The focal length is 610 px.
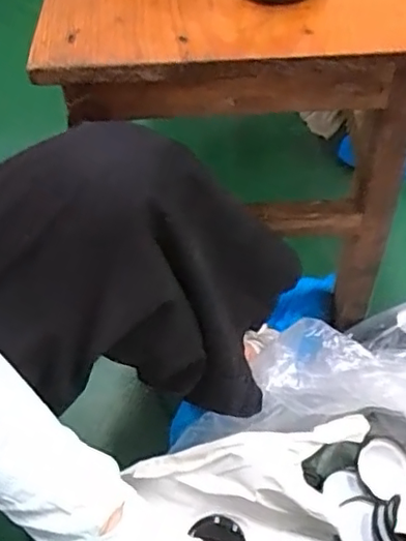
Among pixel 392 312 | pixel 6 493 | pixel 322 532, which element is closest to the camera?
pixel 6 493

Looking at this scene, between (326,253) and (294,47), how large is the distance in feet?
1.865

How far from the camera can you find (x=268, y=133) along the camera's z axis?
36.46 inches

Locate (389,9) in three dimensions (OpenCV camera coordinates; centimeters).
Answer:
(13.0, -18.1, 40.5)

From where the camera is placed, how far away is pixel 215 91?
426mm

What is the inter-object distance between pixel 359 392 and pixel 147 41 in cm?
38.2

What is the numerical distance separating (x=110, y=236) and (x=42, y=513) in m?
0.172

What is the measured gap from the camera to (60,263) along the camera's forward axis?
0.390 meters

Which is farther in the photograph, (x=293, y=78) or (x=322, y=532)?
(x=322, y=532)

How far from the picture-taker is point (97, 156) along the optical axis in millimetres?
367

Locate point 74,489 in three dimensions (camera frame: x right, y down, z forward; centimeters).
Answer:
(-7.8, 13.2, 38.2)

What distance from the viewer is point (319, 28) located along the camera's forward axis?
0.400 metres

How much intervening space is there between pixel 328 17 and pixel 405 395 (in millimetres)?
375

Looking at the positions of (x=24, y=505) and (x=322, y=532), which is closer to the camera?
(x=24, y=505)

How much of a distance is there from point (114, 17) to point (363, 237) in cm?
32.4

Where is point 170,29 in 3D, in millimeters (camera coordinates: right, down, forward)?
(-23, -167, 407)

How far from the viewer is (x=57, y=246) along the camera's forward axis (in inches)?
15.22

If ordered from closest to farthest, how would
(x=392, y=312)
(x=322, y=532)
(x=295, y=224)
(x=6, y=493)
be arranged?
(x=6, y=493) → (x=295, y=224) → (x=322, y=532) → (x=392, y=312)

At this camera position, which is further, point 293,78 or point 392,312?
point 392,312

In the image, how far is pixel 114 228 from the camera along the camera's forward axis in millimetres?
378

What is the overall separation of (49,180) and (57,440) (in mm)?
165

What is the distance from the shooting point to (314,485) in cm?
67.5

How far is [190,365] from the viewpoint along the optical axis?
0.492 meters
